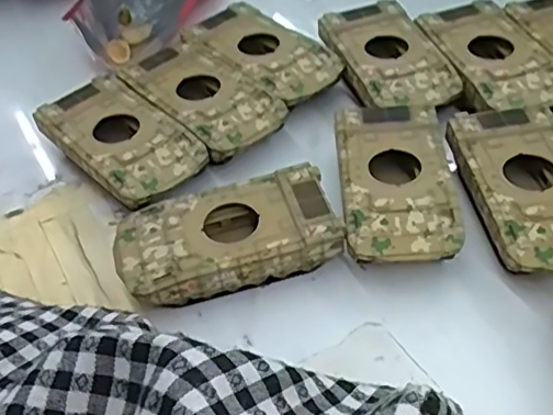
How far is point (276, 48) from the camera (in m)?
0.362
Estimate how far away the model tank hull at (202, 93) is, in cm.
35.1
